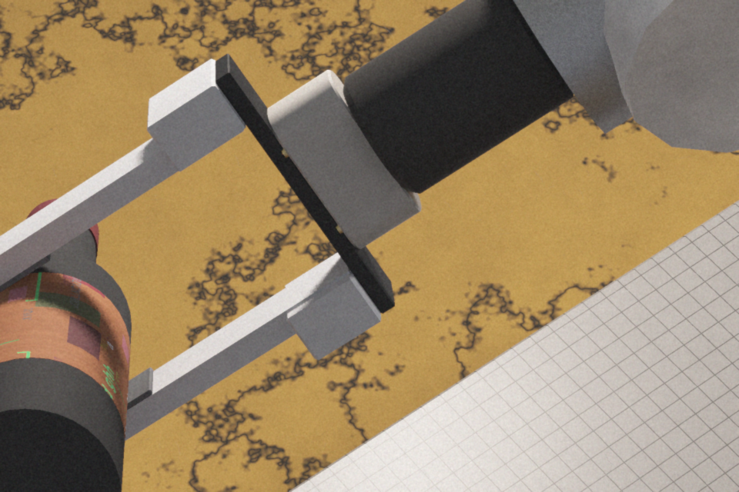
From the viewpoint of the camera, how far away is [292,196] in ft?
7.70

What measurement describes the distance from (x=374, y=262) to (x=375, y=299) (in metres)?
0.02

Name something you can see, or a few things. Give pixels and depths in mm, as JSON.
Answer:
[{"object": "bottle", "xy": [64, 374], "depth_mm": 898}]

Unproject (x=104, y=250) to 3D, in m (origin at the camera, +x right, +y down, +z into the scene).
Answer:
(-0.222, 0.004, 2.314)

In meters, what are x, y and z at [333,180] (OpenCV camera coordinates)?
(-0.012, -0.023, 0.956)

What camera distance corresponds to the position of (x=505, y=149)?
93.57 inches

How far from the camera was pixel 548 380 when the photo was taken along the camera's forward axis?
4.673 ft

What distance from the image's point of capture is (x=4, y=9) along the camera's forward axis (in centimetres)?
247.9

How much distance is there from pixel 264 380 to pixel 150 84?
1.088 feet

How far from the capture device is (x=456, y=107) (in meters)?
0.94

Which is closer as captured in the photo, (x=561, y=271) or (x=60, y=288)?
(x=60, y=288)

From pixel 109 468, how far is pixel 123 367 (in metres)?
0.08

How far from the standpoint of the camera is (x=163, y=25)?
8.089 ft

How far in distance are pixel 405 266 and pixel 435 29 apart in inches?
53.49

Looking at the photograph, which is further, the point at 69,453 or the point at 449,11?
the point at 449,11

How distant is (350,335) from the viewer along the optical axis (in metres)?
0.97

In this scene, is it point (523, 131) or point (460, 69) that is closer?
point (460, 69)

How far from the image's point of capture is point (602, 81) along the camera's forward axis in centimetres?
92.1
